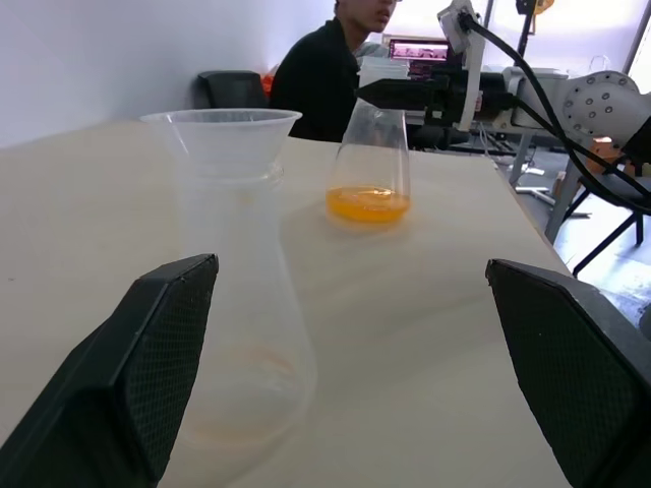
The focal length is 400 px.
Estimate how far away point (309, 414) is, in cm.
20.7
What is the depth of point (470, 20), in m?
0.293
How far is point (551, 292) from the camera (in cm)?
7.4
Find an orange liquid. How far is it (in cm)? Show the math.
Location: (362, 203)
Opposite edges: (328, 204), (410, 204)
Apparent size = 410 - 328 = 82 px
Real size ≈ 8.8 cm
Distance from the camera = focal length · real size / apparent size = 400 · 8.8 / 82 = 42.9 cm
